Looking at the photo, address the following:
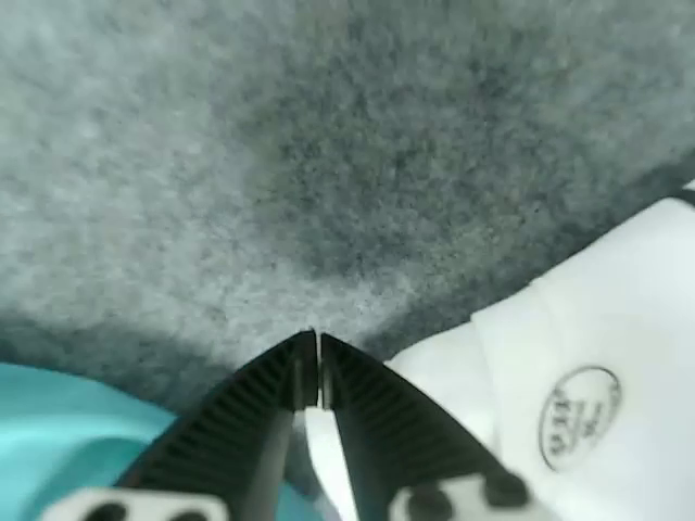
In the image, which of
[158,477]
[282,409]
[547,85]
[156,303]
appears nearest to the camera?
[158,477]

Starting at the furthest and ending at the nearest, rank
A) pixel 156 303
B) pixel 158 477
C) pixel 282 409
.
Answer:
pixel 156 303 → pixel 282 409 → pixel 158 477

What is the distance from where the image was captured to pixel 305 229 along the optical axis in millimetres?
143

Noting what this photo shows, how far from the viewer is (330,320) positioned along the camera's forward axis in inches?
5.86

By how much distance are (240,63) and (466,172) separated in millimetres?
68

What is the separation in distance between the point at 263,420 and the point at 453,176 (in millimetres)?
81

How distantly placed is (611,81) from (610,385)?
0.256 feet

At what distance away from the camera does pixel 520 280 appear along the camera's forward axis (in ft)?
0.459

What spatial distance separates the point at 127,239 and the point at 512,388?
118mm

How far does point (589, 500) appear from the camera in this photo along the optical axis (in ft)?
0.437

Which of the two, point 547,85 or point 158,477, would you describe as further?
point 547,85

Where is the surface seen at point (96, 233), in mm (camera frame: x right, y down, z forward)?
(-75, -8, 148)

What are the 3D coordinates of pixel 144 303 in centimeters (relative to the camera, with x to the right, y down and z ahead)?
(-6.3, 1.3, 15.3)

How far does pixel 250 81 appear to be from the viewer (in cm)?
13.3

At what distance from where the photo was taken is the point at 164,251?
0.148 meters

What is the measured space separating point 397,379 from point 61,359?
0.116m

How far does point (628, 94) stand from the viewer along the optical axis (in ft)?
0.411

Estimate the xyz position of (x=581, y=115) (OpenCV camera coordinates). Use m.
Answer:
(0.061, -0.038, 0.128)

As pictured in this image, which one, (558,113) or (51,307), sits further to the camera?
(51,307)

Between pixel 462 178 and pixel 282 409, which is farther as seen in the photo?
pixel 462 178

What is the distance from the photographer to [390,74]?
5.10 inches

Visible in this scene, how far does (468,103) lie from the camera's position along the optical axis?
0.129m

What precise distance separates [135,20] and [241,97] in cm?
3.4
